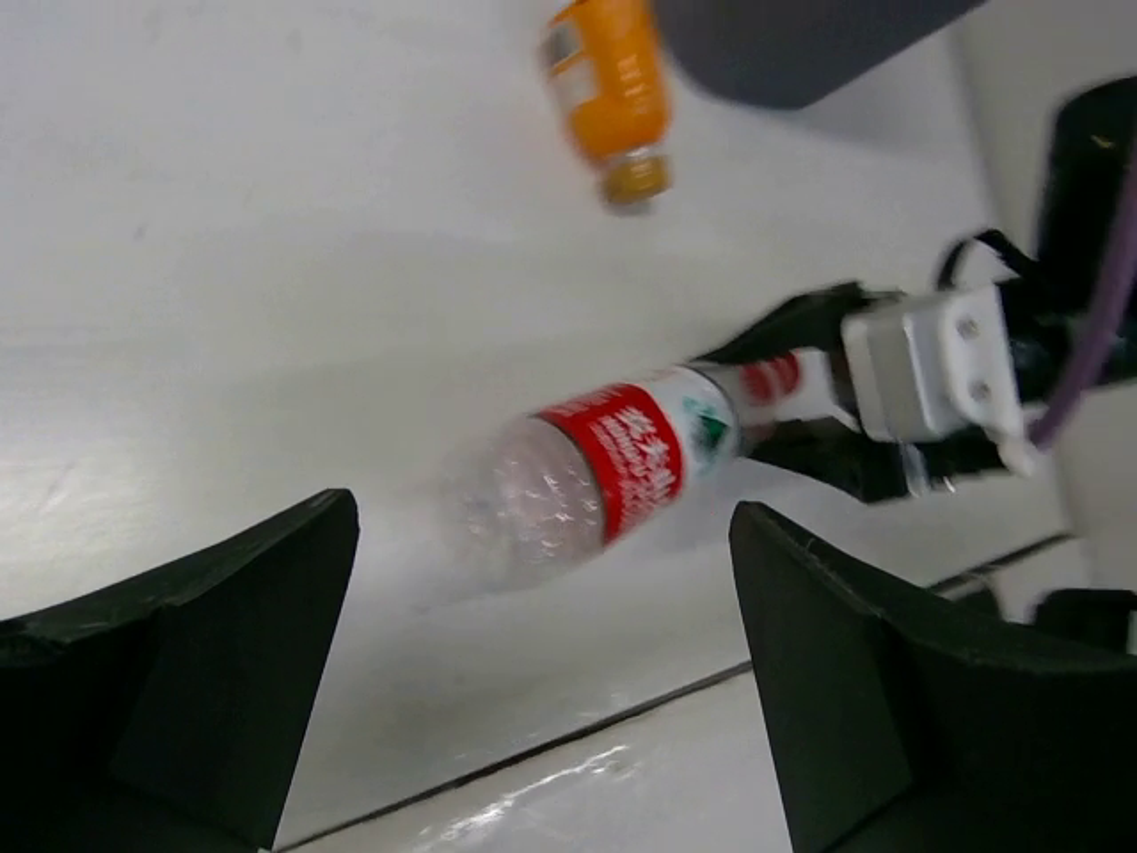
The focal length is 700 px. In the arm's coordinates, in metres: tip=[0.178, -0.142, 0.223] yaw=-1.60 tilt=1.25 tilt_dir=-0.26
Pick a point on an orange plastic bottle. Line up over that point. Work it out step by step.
Orange plastic bottle: at (601, 48)
Going straight down, the gripper lands at: (299, 578)
Error right in the image ≈ 0.117 m
Error up in the image ≈ 0.307 m
Image right, in the arm's axes = (cos(yaw), sin(yaw)) = (cos(-1.60), sin(-1.60)) = (-0.029, -1.000)
Image up, in the arm's axes = (-sin(yaw), cos(yaw)) = (1.000, -0.029)
Move = error right × image right + error up × image up = 0.117 × (-0.029, -1.000) + 0.307 × (1.000, -0.029) = (0.304, -0.126) m
Target = tip + move = (0.178, -0.142) + (0.304, -0.126) = (0.482, -0.268) m
Distance to move = √(0.304² + (-0.126)²) = 0.329 m
Lined up before the move (within 0.02 m)? 0.329 ≥ 0.02, so no
